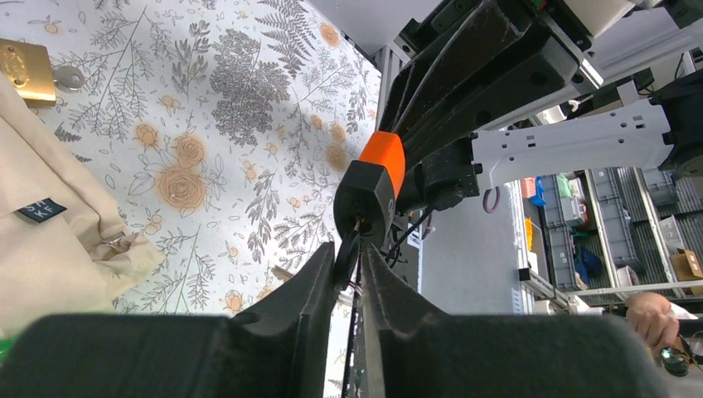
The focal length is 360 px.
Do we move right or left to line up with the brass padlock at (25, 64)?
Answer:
Left.
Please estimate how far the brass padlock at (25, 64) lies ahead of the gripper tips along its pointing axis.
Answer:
6.3 inches.
